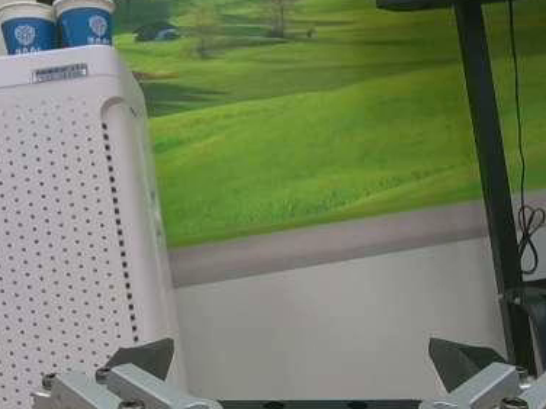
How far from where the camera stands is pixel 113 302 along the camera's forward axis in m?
0.740

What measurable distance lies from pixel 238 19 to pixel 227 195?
38.5 cm

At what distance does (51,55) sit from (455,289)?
948 millimetres

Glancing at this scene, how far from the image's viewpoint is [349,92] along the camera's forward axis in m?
1.268

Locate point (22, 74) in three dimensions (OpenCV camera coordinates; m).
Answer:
(-0.324, -0.168, 0.743)

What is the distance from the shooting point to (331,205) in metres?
1.255

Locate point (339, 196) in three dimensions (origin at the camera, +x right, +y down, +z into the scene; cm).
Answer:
(14.5, -1.7, 125.7)

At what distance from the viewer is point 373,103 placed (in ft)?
4.167

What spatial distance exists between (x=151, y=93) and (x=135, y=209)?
526 mm

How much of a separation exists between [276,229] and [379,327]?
312 millimetres

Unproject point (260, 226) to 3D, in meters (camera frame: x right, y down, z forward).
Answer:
(-0.026, 0.049, 1.243)

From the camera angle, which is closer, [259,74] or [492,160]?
[492,160]

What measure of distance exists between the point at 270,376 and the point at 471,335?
455 millimetres

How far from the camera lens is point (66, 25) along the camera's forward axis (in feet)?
2.856

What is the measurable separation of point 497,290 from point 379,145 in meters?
0.419

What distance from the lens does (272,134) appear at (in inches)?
49.32

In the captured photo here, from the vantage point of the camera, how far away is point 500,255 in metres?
1.150

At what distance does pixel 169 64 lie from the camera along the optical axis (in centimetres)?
124.4

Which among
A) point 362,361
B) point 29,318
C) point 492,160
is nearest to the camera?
point 29,318

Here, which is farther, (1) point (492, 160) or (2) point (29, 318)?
(1) point (492, 160)

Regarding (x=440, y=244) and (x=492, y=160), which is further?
(x=440, y=244)

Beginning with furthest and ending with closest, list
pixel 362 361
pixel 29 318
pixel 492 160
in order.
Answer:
pixel 362 361 → pixel 492 160 → pixel 29 318

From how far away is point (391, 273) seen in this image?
1.259 meters
